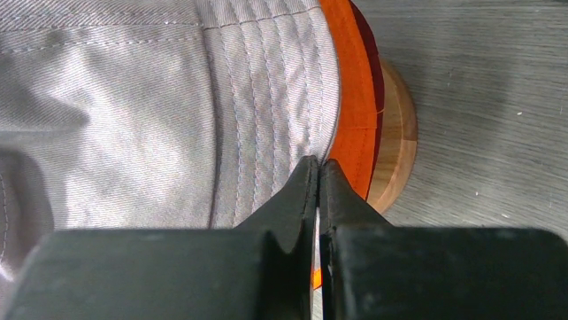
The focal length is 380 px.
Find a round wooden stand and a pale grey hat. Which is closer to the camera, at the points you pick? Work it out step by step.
Round wooden stand: pixel (399, 141), depth ≈ 26.9 cm
Pale grey hat: pixel (149, 83), depth ≈ 12.8 cm
Comparison: 12.8 < 26.9
Answer: pale grey hat
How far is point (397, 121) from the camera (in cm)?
26.6
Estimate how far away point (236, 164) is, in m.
0.143
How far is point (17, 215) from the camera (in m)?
0.122
